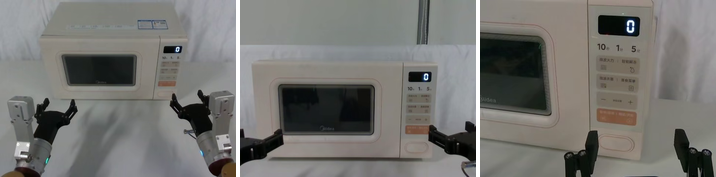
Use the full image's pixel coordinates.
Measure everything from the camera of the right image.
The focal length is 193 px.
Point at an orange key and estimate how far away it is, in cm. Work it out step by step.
Pixel: (617, 116)
Edges: (596, 114), (636, 119)
Span in pixels = √((636 − 596)² + (119 − 114)²) = 40 px
Actual span ≈ 5.8 cm
Distance = focal length × actual span ÷ span in pixels = 193 × 5.8 ÷ 40 = 28.0 cm
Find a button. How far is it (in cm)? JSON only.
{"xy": [615, 143], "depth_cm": 29.1}
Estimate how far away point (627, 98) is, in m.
0.26
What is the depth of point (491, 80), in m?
0.29
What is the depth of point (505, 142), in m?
0.34
